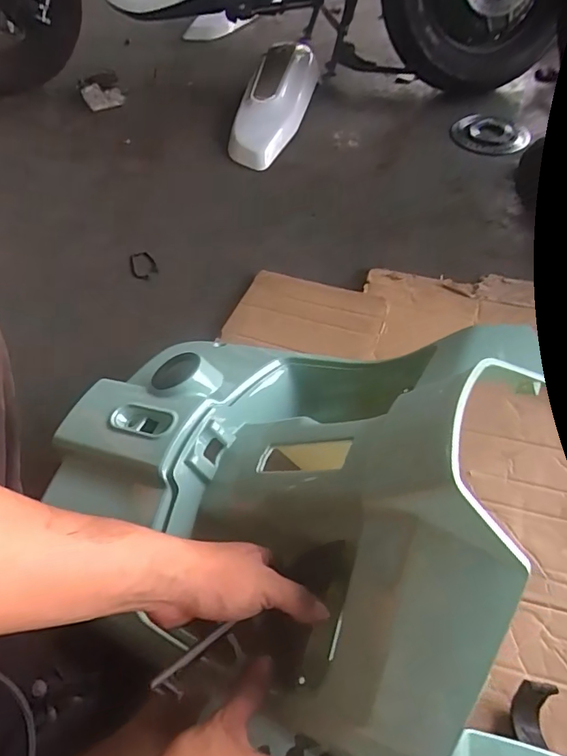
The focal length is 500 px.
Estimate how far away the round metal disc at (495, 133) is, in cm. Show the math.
Endpoints: (449, 131), (531, 141)
Physical span ≈ 19.0 cm
Span in pixels = √((531 − 449)² + (141 − 131)²) = 83 px
Depth = focal length × physical span ÷ span in pixels = 500 × 19.0 ÷ 83 = 114.5 cm
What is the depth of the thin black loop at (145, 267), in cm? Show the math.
Endpoints: (145, 251), (144, 280)
Physical span ≈ 5.5 cm
Span in pixels = √((145 − 144)² + (280 − 251)²) = 29 px
Depth = focal length × physical span ÷ span in pixels = 500 × 5.5 ÷ 29 = 94.8 cm
